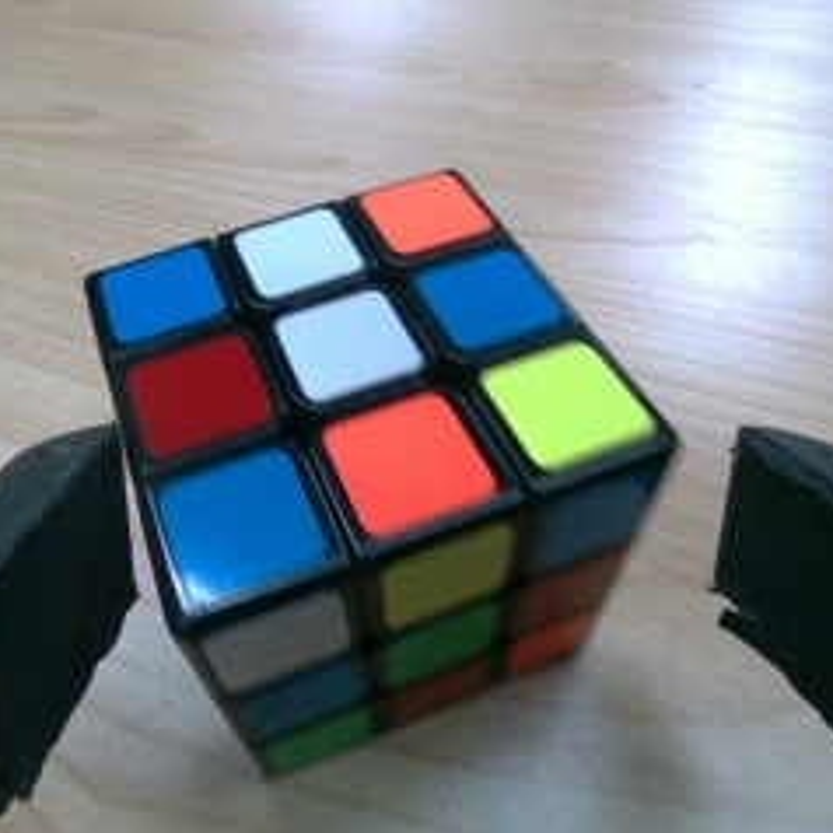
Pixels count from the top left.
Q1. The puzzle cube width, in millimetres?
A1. 49 mm

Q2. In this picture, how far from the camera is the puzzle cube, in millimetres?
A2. 72 mm

